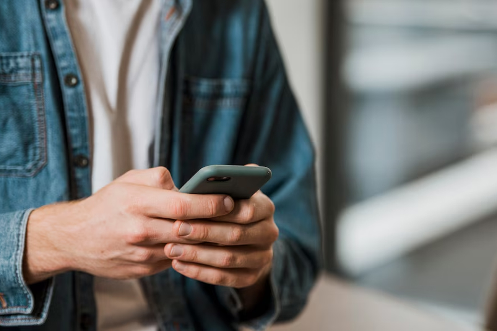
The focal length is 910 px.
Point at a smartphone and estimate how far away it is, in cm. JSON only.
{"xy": [228, 181], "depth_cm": 77.7}
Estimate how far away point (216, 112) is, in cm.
106.8
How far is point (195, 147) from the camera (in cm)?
105.7
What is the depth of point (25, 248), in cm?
87.1
